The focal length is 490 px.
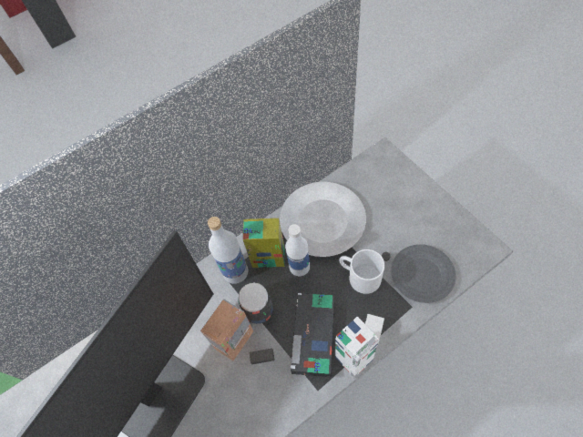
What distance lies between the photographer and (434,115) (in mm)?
2436

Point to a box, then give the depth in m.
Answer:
[355, 347], 1.091 m

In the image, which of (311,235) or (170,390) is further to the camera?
(311,235)

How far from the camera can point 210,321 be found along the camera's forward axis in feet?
3.871

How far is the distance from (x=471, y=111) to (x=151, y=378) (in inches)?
78.55

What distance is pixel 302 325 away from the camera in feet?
4.244

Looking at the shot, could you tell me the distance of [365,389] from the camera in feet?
5.958

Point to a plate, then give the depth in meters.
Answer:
[324, 218], 1.492 meters

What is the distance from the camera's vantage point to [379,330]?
49.50 inches

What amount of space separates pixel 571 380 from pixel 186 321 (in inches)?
57.11

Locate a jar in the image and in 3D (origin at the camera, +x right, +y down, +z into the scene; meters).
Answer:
(255,303), at (-0.093, 0.221, 1.259)

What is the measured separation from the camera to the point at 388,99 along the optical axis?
2509 mm

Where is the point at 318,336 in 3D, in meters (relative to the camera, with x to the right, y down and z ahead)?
(0.071, 0.310, 1.276)

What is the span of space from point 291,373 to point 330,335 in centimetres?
14.4

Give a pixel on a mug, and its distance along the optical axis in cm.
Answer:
[364,269], 139.9 cm

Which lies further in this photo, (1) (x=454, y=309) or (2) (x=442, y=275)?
(1) (x=454, y=309)

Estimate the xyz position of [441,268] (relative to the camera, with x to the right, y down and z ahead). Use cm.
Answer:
(42.6, 14.1, 138.1)

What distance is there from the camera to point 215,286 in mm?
1411

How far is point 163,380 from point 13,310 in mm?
481

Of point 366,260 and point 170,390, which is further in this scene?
point 366,260

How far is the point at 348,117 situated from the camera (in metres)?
1.741
